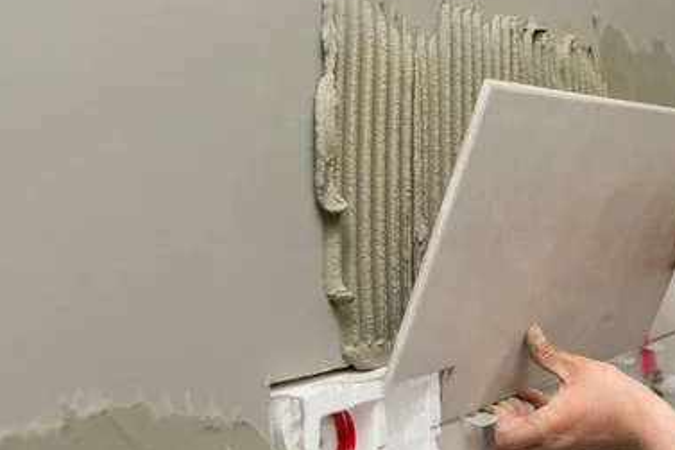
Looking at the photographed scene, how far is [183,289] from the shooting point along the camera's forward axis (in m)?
0.61

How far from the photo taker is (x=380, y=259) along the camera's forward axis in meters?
0.77

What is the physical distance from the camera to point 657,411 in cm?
81

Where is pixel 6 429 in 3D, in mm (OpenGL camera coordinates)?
(-174, -108, -511)

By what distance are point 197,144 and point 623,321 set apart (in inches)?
27.0

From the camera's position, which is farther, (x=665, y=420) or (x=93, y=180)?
(x=665, y=420)

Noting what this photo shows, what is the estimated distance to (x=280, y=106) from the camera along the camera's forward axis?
2.22ft

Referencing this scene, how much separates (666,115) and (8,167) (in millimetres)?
633

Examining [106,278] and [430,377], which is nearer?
[106,278]

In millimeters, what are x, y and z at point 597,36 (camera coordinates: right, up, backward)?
(316, 229, -1122)

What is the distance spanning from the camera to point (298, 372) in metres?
0.71

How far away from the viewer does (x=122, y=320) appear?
1.87ft

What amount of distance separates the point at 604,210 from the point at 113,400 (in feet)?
1.75

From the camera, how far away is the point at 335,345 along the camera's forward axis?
0.75 meters

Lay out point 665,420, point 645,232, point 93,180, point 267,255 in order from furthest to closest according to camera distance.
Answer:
1. point 645,232
2. point 665,420
3. point 267,255
4. point 93,180

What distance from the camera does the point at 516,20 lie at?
953mm

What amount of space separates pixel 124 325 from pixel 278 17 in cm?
25

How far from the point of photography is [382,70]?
0.76 meters

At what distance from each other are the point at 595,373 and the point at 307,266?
31cm

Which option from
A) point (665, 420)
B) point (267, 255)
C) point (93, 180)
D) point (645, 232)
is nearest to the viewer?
point (93, 180)

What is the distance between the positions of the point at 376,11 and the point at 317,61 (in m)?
0.09

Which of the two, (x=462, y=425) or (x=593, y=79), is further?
(x=593, y=79)

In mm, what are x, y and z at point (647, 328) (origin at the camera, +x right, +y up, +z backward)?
(408, -137, -1211)
